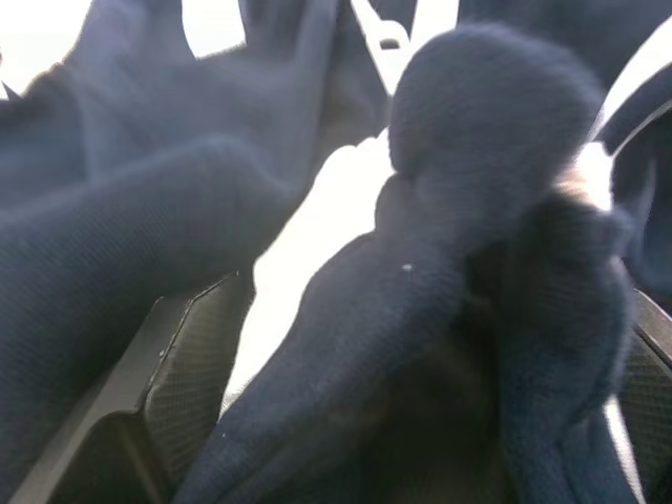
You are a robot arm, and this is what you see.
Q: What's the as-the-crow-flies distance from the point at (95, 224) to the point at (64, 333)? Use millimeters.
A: I'd say 18mm.
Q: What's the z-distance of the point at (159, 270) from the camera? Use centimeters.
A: 7.4cm from the camera.
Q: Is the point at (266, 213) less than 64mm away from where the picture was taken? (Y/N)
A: N
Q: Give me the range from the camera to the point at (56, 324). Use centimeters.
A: 6.4cm or so.
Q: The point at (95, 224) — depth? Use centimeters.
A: Maybe 6.7cm.
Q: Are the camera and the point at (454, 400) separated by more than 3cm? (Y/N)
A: Y
